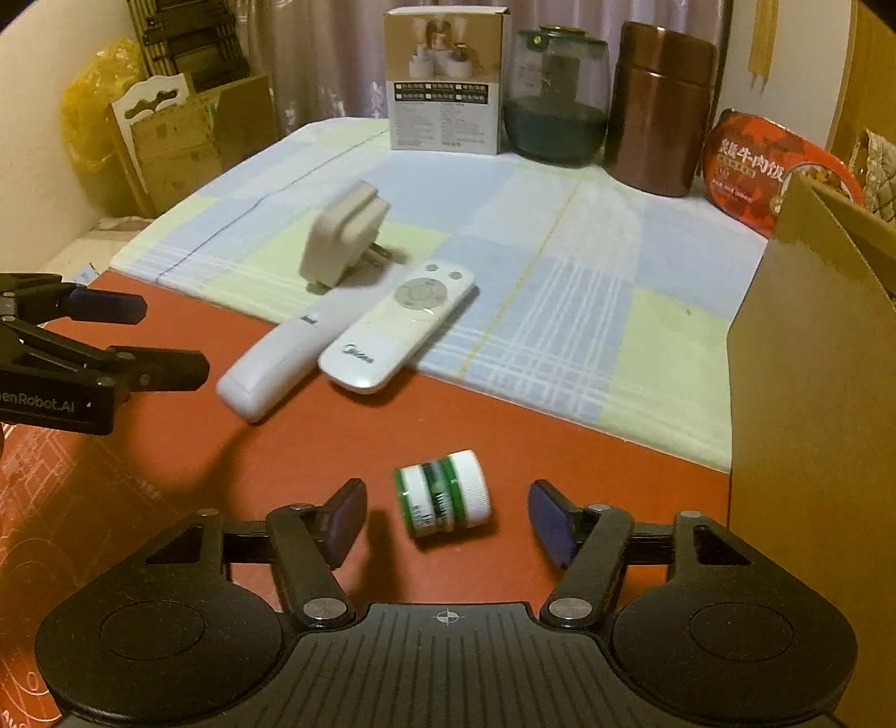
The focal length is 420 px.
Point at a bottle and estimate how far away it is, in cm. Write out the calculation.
Position in the image: (443, 492)
Edge pixels: (400, 506), (487, 484)
Span in the image = sqrt((487 - 400)^2 + (506 - 484)^2) = 90 px
Actual span ≈ 3.3 cm
Depth = focal length * actual span / span in the image = 420 * 3.3 / 90 = 15.4 cm
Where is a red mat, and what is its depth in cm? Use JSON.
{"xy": [313, 448], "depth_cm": 19.7}
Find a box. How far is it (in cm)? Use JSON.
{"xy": [806, 392], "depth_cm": 11.8}
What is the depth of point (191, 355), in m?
0.162
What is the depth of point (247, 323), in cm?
26.0
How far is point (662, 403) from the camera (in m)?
0.209
